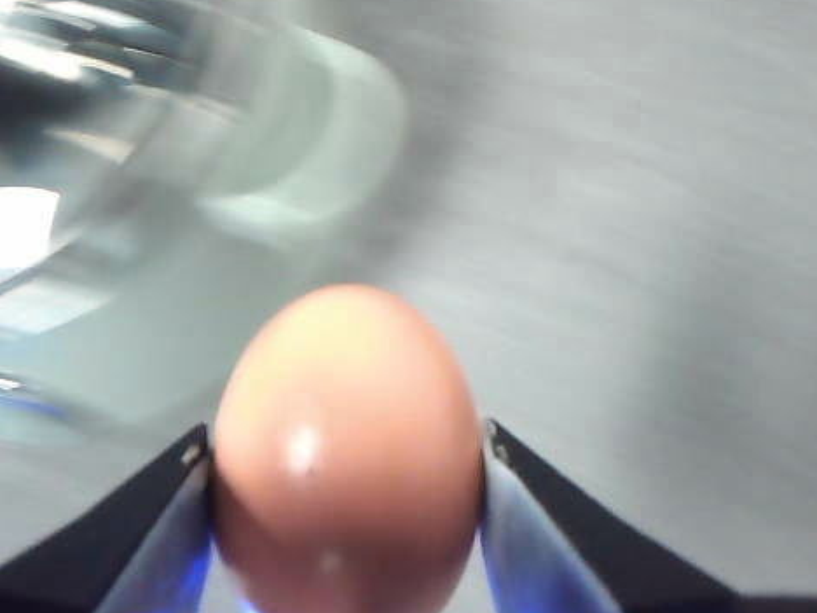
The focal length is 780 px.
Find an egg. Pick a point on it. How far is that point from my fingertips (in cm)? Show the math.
Where the fingertips would meet: pixel (346, 444), depth ≈ 13.4 cm
Egg: pixel (346, 430), depth ≈ 10.6 cm
Forward = object depth − fingertip depth = 10.6 − 13.4 = -2.8 cm
Right of the fingertips ≈ 0.0 cm
Down from the fingertips ≈ -0.7 cm
Total distance = √(forward² + right² + down²) = √((-2.8)² + 0.0² + (-0.7)²) = 2.9 cm
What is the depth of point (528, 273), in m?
0.352
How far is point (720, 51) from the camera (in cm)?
36.8
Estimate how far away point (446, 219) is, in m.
0.373
